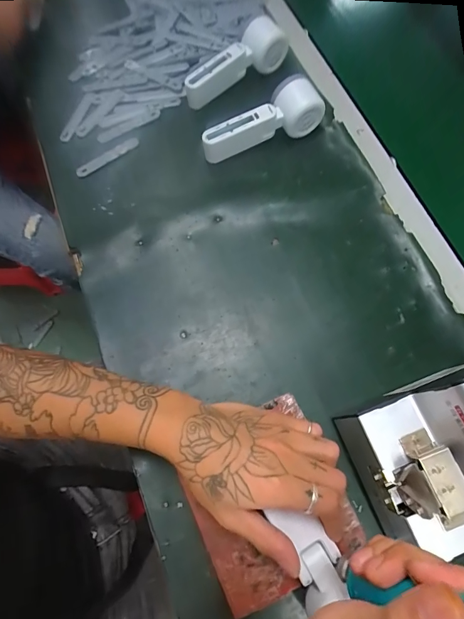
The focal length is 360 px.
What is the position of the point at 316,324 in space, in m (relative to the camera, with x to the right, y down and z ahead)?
(0.099, 0.017, 0.419)

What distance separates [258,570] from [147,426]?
155 millimetres

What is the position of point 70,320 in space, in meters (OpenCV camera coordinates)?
(-0.578, 0.039, 1.273)

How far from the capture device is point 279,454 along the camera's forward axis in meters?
0.28

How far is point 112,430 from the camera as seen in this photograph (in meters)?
0.30

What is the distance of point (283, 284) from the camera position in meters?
0.43

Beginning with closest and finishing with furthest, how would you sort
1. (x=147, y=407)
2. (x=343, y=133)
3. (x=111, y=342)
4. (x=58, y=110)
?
(x=147, y=407)
(x=111, y=342)
(x=343, y=133)
(x=58, y=110)

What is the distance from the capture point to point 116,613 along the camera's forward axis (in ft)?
1.46

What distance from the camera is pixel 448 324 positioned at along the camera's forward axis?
1.351 ft

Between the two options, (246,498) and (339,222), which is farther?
(339,222)

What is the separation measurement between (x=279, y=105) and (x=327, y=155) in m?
0.09

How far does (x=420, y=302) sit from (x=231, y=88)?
421 millimetres

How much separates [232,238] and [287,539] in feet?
1.06

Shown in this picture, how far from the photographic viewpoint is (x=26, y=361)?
32.5cm

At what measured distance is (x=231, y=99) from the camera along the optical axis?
1.887ft

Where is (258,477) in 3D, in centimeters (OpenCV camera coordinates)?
(1.9, 12.5, 26.6)

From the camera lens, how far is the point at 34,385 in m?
0.31

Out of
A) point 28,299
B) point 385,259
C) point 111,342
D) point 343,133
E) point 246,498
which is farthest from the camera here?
point 28,299

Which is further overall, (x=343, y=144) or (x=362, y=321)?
(x=343, y=144)

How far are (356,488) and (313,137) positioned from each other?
44.8cm

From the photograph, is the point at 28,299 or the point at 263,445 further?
the point at 28,299

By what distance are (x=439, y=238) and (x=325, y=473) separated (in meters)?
0.34

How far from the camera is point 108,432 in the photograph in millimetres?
304
